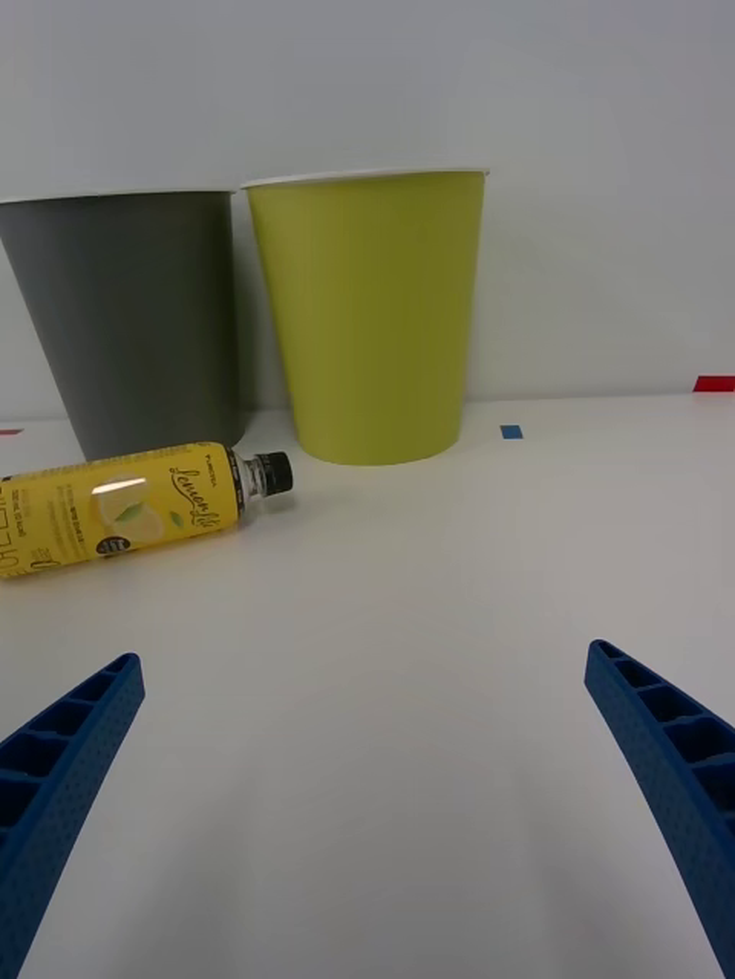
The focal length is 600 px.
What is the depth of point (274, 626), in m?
0.34
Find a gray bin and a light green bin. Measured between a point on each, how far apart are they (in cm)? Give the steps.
Gray bin: at (129, 323), depth ≈ 48.3 cm
Light green bin: at (369, 323), depth ≈ 47.2 cm
Offset in the image plane ≈ 19.4 cm
Depth offset = 48.3 - 47.2 = 1.1 cm
Total distance = √(offset in the image plane² + depth offset²) = √(19.4² + 1.1²) = 19.4 cm
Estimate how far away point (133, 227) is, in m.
0.45
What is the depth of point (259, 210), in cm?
46.8
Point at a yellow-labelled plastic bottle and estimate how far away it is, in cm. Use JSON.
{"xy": [129, 505], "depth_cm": 38.5}
